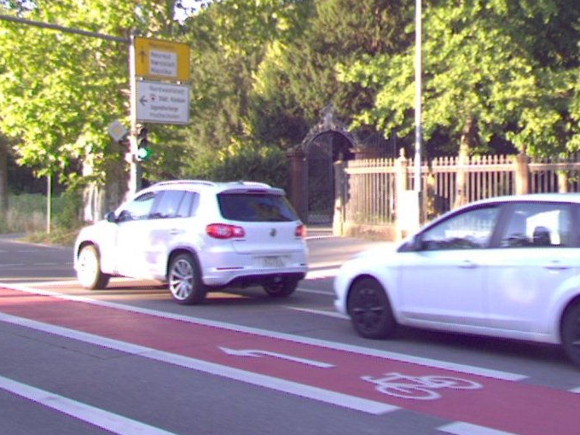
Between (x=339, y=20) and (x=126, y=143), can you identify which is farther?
(x=339, y=20)

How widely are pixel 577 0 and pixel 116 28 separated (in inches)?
645

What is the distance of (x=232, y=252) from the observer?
11307 mm

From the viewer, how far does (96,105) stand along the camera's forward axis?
2353 cm

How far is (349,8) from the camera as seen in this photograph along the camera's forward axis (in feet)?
141

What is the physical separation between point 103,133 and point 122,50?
545cm

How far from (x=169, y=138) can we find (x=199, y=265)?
46.1 feet

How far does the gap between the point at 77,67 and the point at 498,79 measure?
12.5 metres

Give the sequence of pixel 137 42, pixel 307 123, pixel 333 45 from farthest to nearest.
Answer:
pixel 333 45, pixel 307 123, pixel 137 42

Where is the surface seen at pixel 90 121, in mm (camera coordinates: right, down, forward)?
(-5309, -2566, 23936)

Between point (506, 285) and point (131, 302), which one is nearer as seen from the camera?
point (506, 285)

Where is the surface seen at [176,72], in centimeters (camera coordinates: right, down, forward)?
(-299, -381, 2336)

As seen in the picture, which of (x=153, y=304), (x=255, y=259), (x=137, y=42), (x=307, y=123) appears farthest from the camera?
(x=307, y=123)

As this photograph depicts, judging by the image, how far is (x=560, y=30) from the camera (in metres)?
30.3

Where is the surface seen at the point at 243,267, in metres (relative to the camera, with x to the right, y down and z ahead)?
(-0.58, 0.63, 11.35)

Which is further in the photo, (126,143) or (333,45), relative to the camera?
(333,45)

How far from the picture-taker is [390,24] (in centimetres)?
4288

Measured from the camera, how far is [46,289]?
46.5ft

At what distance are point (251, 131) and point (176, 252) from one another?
4220 cm

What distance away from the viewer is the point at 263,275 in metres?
11.5

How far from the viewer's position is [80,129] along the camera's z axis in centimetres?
2399

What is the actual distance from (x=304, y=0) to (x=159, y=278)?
18457 mm

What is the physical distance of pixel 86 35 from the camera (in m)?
22.0
